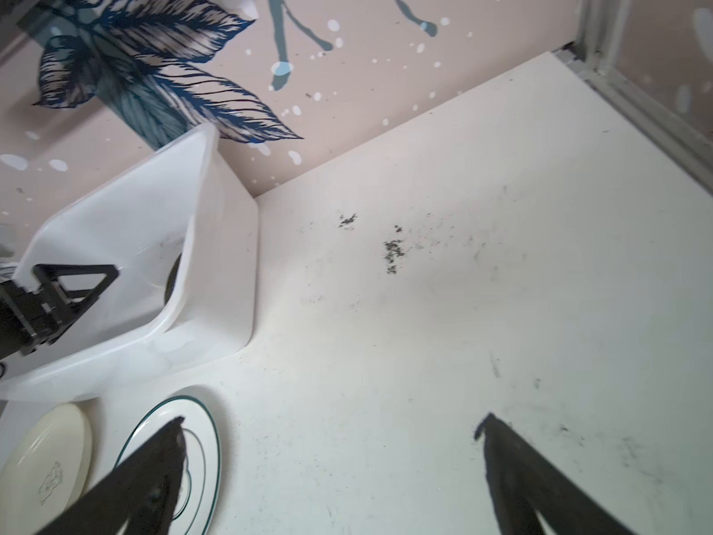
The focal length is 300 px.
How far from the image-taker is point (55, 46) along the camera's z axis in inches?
13.77

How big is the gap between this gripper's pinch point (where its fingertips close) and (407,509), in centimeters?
22.5

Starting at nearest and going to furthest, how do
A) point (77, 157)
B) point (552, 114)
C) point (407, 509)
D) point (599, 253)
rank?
point (407, 509) → point (599, 253) → point (552, 114) → point (77, 157)

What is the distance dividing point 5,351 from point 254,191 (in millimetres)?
385

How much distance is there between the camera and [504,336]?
0.29m

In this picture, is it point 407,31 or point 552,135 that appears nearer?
point 552,135

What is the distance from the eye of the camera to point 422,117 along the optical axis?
1.550 ft

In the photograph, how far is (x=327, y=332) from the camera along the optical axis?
1.194 ft

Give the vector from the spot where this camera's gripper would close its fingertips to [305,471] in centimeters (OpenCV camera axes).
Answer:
(-4.4, 14.4, 20.8)

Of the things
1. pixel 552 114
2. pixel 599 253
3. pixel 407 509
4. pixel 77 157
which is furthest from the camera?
pixel 77 157

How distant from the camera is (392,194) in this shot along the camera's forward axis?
0.43 meters

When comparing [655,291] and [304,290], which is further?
[304,290]

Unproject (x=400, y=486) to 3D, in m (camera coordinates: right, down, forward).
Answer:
(0.038, 0.180, 0.270)

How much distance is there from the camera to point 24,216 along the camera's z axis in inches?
20.47

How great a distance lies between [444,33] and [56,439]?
2.681ft

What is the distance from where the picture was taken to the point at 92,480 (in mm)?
395

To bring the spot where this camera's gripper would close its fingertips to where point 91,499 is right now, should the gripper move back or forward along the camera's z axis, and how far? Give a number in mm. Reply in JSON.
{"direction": "back", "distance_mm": 35}

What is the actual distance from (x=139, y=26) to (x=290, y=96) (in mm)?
200

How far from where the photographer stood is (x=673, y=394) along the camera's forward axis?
238mm

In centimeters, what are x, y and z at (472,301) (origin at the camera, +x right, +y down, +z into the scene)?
(11.8, 3.3, 32.0)

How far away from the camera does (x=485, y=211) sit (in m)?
0.36

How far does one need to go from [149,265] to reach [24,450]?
12.94 inches

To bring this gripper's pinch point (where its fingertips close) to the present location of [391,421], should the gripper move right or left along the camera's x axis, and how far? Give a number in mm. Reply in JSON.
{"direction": "right", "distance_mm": 41}

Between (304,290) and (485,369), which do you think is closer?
(485,369)

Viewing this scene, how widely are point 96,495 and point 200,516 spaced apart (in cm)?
34.4

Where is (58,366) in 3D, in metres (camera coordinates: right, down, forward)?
(-0.315, 0.098, 0.295)

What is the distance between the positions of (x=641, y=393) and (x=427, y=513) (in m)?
0.19
